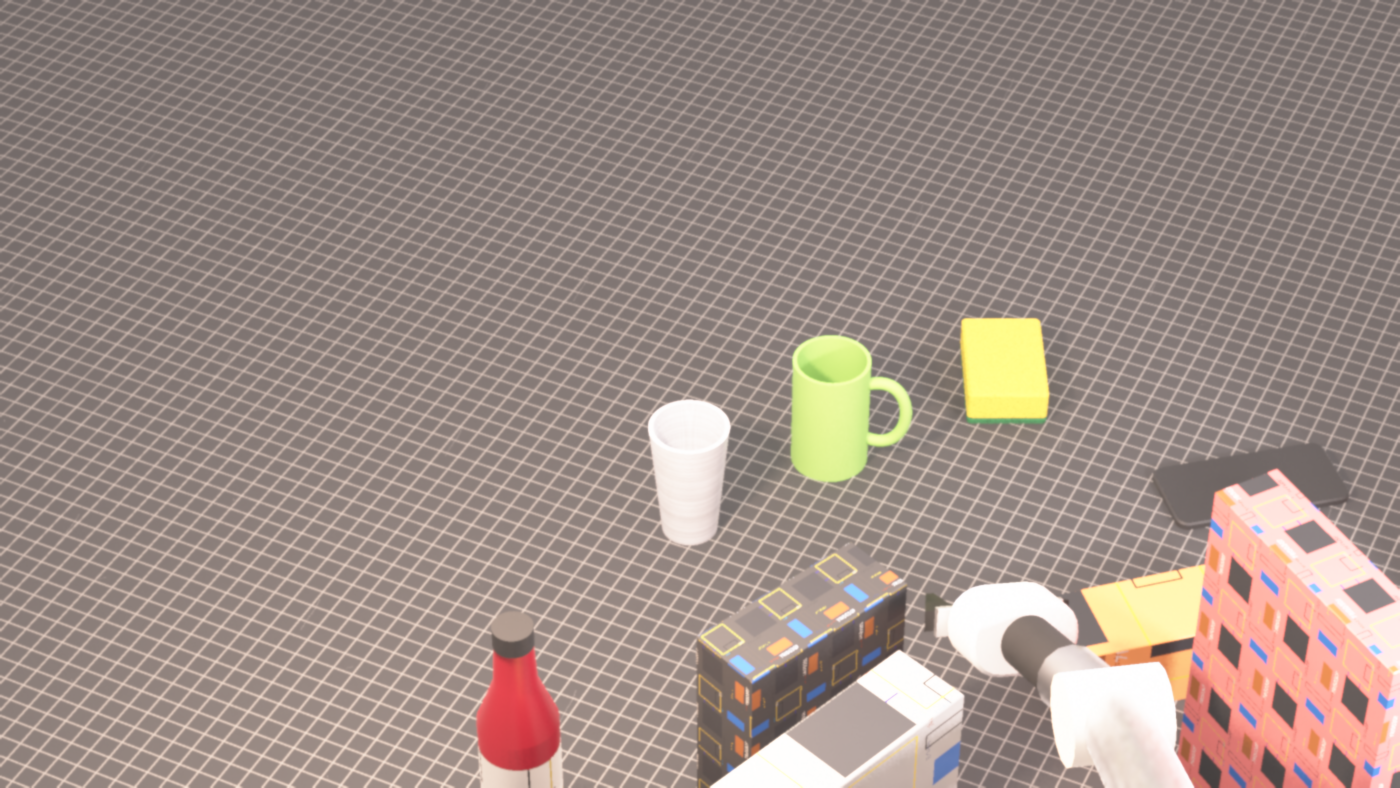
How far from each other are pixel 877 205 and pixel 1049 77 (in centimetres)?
28.2

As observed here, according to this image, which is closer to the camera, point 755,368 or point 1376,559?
point 1376,559

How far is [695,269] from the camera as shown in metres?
2.785

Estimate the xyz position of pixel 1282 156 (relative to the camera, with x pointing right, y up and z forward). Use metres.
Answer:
(0.566, 0.231, 2.918)

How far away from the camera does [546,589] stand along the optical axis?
2.460 m

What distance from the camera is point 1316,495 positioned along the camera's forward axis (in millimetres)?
2532

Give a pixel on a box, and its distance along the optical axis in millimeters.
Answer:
(792, 655), 2116 millimeters

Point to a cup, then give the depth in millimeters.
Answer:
[689,468], 2434 millimeters

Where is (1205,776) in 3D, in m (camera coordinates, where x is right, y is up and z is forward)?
(0.382, -0.289, 2.269)

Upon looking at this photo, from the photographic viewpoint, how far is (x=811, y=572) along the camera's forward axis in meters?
2.180

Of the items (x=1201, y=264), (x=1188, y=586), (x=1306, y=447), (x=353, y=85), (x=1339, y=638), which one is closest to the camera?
(x=1339, y=638)

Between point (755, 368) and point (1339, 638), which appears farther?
point (755, 368)

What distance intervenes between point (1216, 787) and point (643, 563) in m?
0.514

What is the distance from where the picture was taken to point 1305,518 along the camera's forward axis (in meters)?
2.102

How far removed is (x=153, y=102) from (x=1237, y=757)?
1.345 m

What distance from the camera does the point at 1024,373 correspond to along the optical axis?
8.583ft

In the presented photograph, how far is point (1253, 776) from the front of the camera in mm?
2202

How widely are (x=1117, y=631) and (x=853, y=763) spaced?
47.1 cm

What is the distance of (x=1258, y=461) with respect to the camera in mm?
2565
